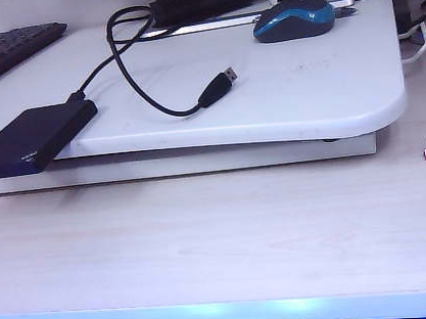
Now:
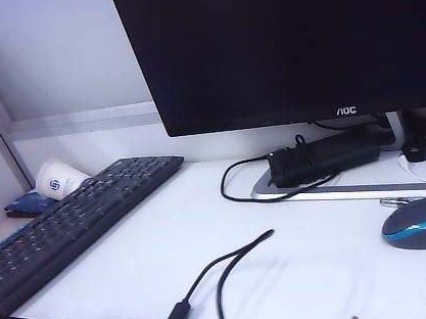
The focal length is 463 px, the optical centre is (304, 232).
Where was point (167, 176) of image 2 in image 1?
[52, 39]
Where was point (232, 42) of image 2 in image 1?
out of view
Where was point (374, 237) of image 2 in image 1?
[248, 42]
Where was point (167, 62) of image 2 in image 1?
out of view
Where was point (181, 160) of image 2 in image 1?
[64, 26]
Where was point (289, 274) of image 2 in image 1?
[175, 70]
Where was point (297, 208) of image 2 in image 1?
[181, 38]
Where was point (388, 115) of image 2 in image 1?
out of view
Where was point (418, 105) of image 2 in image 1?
out of view
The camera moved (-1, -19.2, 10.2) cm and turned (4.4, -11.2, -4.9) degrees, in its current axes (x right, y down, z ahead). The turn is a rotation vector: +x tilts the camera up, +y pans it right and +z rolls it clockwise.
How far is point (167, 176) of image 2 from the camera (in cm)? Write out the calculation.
Same point in image 1: (52, 39)
Lens distortion: small
Corrected for the turn = (52, 39) rotated by (-4.4, 11.2, 4.9) degrees = (178, 77)
Parallax in y = 77 - 176 = -99 px
Pixels from centre = 77 - 232 = -155 px
Depth = (focal length * move down - pixels from centre * move ahead) / parallax = (463 * (-19.2) - (-155) * 10.2) / (-99) = (-8889.6 - (-1581)) / (-99) = -7308.6 / (-99) = 73.8 cm
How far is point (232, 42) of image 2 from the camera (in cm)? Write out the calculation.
Same point in image 1: out of view, so can't triangulate
Depth ~ 55.0 cm
